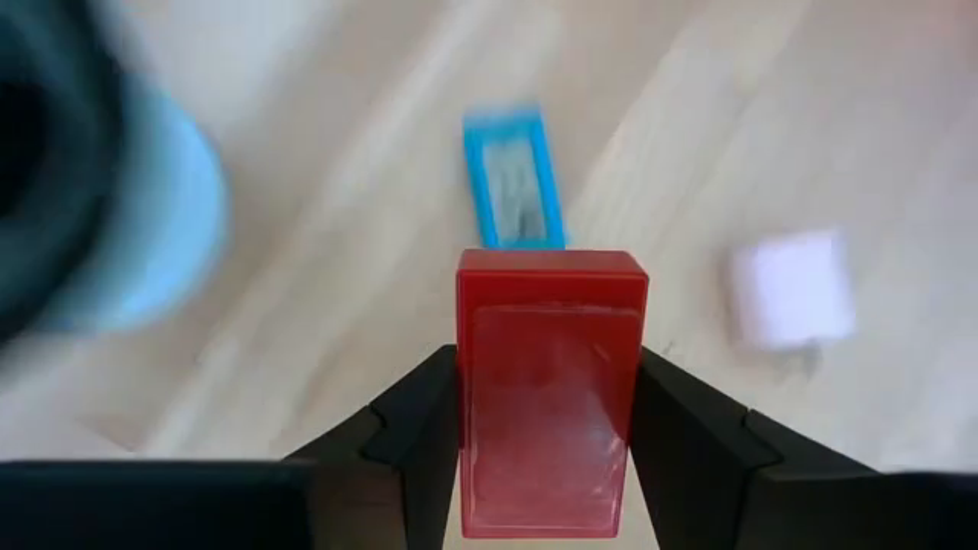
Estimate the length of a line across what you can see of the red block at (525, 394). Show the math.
Physical size ≈ 3.1 cm
Edge pixels: (462, 394), (631, 394)
Size in pixels = 631 - 462 = 169 px
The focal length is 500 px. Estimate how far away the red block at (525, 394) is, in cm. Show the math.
Distance from the camera = focal length * physical size / size in pixels = 500 * 3.1 / 169 = 9.2 cm
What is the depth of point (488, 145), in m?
0.208
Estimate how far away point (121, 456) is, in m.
0.195
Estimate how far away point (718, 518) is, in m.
0.064
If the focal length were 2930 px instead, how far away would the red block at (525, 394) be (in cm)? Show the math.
Distance from the camera = focal length * physical size / size in pixels = 2930 * 3.1 / 169 = 53.7 cm
